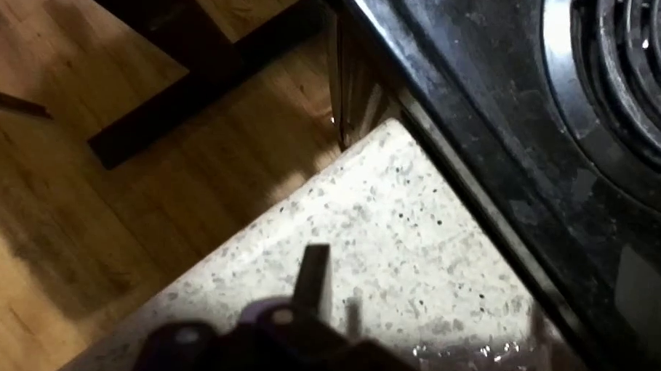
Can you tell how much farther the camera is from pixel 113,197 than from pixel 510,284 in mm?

846

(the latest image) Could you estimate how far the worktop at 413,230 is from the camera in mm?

285

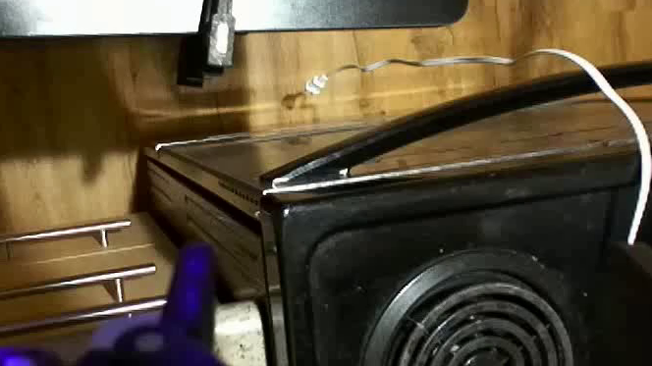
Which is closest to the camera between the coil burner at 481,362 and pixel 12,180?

coil burner at 481,362

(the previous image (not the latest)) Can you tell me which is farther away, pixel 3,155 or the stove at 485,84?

pixel 3,155

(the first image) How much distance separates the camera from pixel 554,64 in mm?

240

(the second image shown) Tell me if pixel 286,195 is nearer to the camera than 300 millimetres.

no

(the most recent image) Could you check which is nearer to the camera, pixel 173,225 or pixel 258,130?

pixel 173,225

